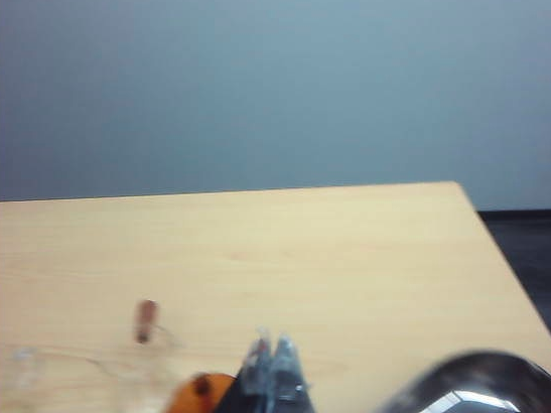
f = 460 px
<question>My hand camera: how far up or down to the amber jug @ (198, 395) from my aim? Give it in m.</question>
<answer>Down 0.242 m</answer>
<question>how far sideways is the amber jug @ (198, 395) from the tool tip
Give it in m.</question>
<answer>Left 0.082 m</answer>
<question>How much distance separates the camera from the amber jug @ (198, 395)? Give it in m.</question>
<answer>0.345 m</answer>
